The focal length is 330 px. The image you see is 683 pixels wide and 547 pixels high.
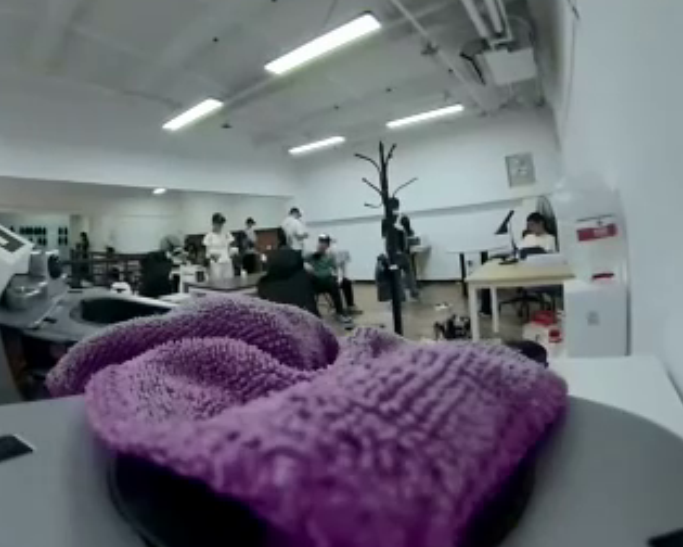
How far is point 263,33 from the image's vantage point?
299.3 cm

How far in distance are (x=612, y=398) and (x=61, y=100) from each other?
575.1 centimetres

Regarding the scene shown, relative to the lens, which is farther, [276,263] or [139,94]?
[139,94]

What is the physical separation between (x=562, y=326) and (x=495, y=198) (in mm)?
3973

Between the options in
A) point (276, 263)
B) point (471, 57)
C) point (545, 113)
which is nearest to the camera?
point (276, 263)

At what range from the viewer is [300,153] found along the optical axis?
21.014ft

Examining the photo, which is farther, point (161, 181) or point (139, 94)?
point (161, 181)

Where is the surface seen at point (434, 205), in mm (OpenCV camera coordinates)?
(1731, -1213, 5843)

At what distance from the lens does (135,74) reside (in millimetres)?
3488

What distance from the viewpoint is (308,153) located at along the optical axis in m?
6.34

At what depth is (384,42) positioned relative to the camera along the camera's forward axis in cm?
309.6

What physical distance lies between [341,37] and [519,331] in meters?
3.29

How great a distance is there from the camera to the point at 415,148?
5739 mm

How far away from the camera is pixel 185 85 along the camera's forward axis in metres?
3.96

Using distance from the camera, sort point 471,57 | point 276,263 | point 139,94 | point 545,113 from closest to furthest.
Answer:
1. point 276,263
2. point 471,57
3. point 139,94
4. point 545,113

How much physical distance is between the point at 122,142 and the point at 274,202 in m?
3.15

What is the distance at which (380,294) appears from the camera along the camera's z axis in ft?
6.94

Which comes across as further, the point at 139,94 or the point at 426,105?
the point at 426,105

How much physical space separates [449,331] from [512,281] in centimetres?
117.1

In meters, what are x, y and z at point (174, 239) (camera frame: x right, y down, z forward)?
(-3.113, -0.517, 5.774)

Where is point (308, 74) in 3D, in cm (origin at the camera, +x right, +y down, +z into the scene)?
(-45.5, -264.1, 385.1)

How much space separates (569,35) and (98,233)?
22.011 ft

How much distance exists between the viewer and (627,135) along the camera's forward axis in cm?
89.2
